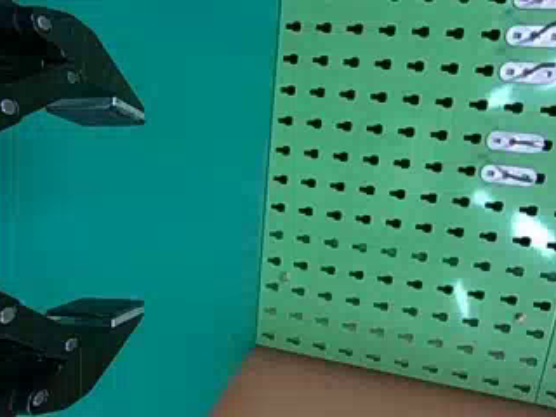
Q: How far is the spot at <410, 200> from where the picture was taken (mm)? Reply in plain English.
A: Around 623 millimetres.
Q: How much distance separates the camera from the spot at <468, 357> (mm)? Reply in plain English.
A: Looks like 639 millimetres.
Q: What's the distance from my viewpoint to the spot at <237, 47> (mm)? Reply in plain English.
A: Roughly 516 millimetres.
Q: Looking at this photo, what's the depth of the spot at <449, 124> (mm)? Reply in plain English.
A: The depth is 584 millimetres.
Q: Given the spot at <263, 28> and the spot at <153, 271>, return the one closer to the camera. Reply in plain English.
A: The closer one is the spot at <153, 271>.
Q: Depth reading at the spot at <318, 231> (mm)? Reply in plain English.
A: Its depth is about 682 millimetres.
Q: Find the real distance, not the image one, between the spot at <468, 357> and the spot at <318, 231>. (in mm) Reply in plain English.
A: Roughly 348 millimetres in a straight line.
